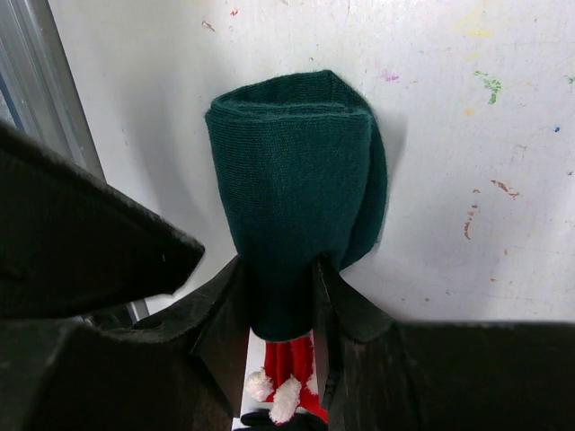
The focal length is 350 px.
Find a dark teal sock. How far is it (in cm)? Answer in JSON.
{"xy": [296, 139], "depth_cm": 10.5}
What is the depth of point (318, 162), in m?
0.111
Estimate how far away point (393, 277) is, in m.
0.147
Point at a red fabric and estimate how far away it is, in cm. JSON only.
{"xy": [290, 358], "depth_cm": 17.5}
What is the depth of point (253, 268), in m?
0.128
